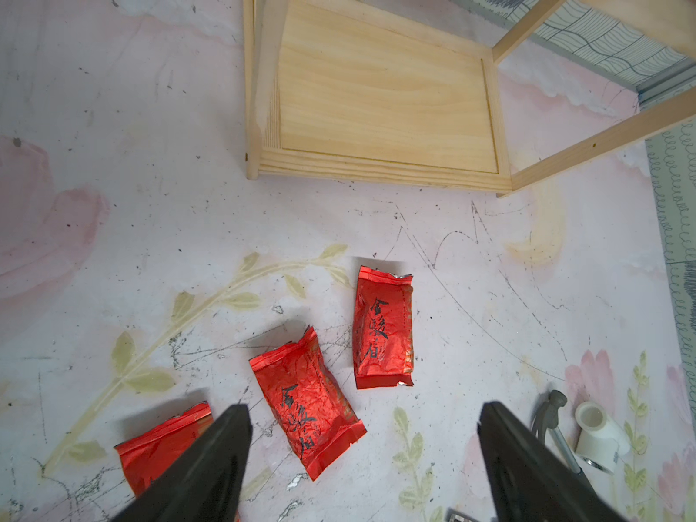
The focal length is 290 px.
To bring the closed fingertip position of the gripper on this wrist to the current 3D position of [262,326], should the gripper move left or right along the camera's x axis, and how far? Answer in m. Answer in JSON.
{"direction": "left", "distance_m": 0.077}

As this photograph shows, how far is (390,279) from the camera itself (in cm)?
27.8

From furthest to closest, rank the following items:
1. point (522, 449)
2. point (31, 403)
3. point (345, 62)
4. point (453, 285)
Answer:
point (453, 285) → point (345, 62) → point (31, 403) → point (522, 449)

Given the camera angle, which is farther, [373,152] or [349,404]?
[373,152]

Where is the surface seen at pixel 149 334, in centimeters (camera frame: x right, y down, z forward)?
(-14.3, 5.0, 22.3)

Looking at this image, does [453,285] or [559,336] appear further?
[559,336]

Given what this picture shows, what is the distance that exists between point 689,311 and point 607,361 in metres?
0.297

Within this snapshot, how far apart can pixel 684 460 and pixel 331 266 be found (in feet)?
2.066

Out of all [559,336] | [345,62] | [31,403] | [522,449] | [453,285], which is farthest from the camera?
[559,336]

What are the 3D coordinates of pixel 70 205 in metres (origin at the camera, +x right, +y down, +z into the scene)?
(-0.193, -0.036, 0.217)

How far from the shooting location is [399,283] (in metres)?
0.282

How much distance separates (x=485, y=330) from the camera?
1.082 feet

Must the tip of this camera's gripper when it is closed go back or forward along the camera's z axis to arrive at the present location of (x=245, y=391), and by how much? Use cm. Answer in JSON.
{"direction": "forward", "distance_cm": 14.4}

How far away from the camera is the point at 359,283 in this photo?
0.893 ft

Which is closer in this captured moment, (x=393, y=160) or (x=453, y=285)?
(x=393, y=160)

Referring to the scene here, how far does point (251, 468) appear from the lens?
9.25 inches

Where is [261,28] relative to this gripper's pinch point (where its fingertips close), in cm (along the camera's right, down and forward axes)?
(-4.1, -13.6, 2.3)

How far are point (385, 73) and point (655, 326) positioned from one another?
22.33 inches

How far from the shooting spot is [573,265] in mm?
400

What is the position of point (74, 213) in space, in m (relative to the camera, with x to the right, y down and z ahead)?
(-0.191, -0.031, 0.217)

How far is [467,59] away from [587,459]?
1.571ft

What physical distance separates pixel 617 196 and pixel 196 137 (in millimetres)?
617

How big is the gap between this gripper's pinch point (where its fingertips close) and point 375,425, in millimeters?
201

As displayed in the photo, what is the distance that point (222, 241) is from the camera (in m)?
0.247

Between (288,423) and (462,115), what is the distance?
34.3 centimetres

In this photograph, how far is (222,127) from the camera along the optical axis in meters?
0.259

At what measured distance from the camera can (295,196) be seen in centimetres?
27.3
